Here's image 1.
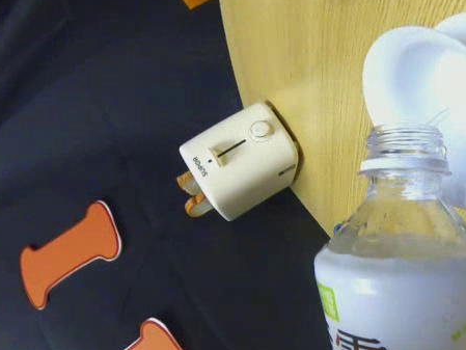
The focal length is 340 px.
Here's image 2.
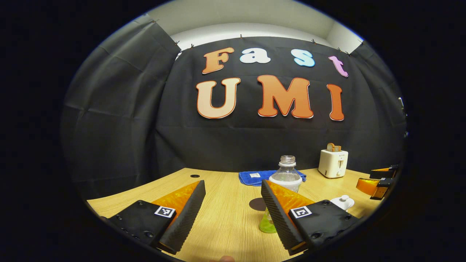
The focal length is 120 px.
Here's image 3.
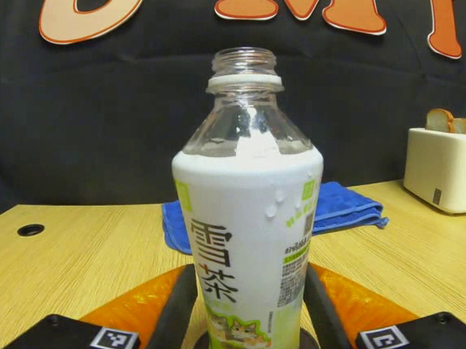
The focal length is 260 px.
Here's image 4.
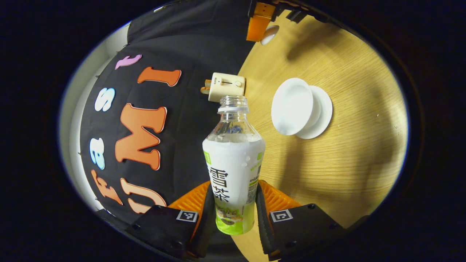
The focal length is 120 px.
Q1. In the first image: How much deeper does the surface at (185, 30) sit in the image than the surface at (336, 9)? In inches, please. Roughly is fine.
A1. 25 in

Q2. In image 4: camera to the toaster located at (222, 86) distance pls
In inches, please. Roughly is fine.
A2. 20 in

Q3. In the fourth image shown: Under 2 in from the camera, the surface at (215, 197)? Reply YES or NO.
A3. NO

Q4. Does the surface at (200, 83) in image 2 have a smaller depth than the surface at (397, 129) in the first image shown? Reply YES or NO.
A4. NO

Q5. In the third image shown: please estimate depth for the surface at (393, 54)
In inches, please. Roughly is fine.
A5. 9 in

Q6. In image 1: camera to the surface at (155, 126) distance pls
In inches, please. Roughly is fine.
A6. 31 in

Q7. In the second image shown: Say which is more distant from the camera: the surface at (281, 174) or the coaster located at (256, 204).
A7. the coaster located at (256, 204)

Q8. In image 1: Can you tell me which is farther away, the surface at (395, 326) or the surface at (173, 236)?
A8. the surface at (173, 236)

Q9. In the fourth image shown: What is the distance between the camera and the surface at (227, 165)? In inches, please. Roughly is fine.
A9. 3 in

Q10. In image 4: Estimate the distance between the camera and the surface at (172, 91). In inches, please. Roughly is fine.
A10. 23 in

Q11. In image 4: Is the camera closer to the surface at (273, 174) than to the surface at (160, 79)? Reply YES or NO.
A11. YES

